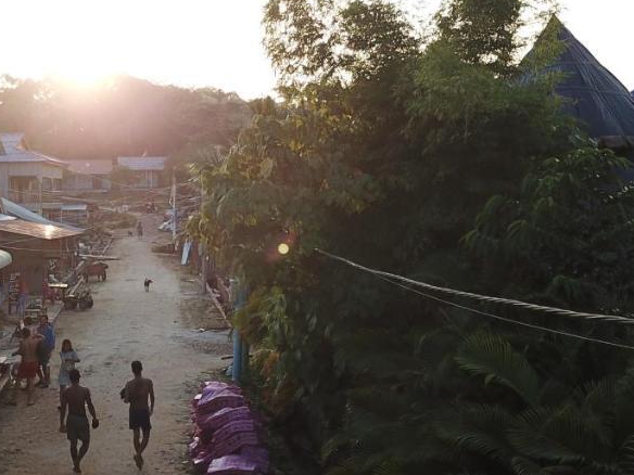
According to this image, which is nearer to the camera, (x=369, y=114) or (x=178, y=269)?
(x=369, y=114)

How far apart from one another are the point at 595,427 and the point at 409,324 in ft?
15.4

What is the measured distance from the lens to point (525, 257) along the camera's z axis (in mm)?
10076

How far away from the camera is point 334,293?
12.6 metres

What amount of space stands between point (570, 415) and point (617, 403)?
39 cm

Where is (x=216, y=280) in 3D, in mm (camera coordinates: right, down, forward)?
(-4036, 1704, 38351)

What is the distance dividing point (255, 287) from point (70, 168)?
6347 centimetres

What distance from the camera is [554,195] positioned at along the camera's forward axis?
10.0 m

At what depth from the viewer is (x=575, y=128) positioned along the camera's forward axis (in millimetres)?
12398

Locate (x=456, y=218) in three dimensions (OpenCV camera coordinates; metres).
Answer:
(1.65, -0.25, 11.91)

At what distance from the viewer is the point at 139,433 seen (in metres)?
15.4

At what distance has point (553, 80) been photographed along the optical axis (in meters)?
12.4

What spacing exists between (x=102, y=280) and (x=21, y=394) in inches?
910

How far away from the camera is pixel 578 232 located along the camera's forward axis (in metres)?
10.0

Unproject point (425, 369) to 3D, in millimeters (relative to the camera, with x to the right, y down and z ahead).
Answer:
(1041, 1289, 9903)

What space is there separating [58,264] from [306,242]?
29.7 meters

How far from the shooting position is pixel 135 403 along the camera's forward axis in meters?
14.6

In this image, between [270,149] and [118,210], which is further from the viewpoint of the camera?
[118,210]

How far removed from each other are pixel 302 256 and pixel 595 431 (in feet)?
19.4

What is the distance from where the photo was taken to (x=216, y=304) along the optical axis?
35.2 meters

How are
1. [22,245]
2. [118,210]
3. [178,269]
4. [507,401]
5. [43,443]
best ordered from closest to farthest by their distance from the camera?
[507,401]
[43,443]
[22,245]
[178,269]
[118,210]

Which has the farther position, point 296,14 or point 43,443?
point 43,443

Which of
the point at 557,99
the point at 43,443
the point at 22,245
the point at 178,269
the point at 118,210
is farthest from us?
the point at 118,210
